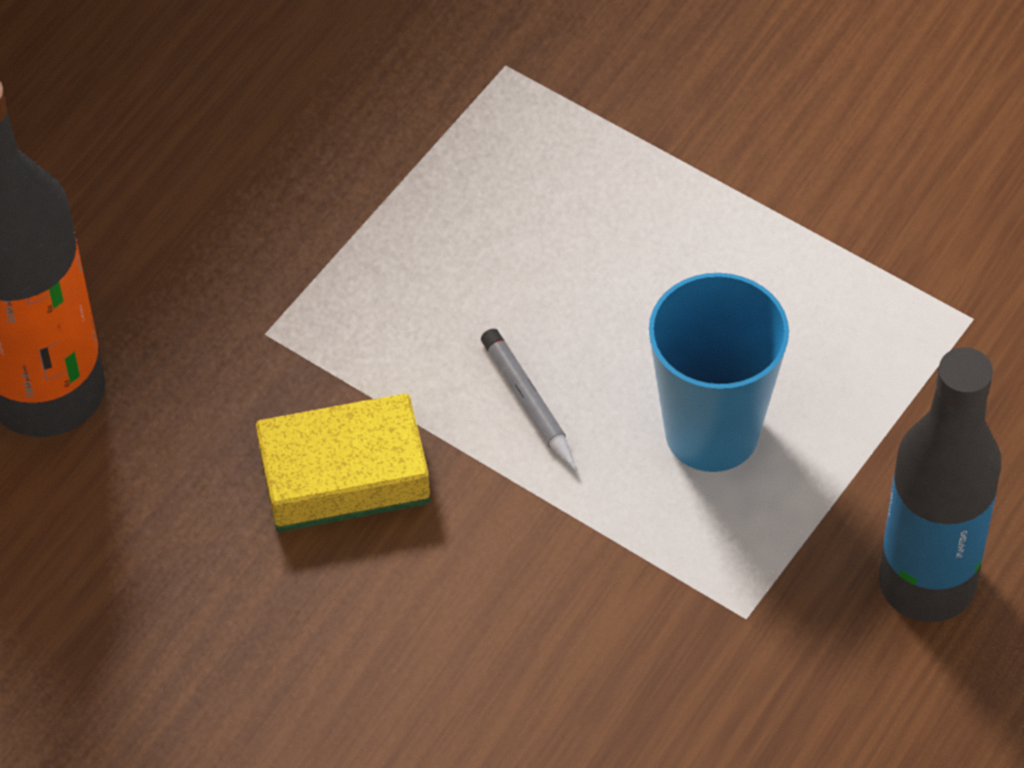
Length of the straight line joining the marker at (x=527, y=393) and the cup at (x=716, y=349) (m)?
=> 0.12m
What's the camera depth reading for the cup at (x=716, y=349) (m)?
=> 2.07m
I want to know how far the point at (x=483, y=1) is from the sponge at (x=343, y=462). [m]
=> 0.41m
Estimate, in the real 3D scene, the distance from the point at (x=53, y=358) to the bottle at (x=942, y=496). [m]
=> 0.55m
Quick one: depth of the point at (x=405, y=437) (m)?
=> 2.05m
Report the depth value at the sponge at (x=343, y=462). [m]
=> 2.04m
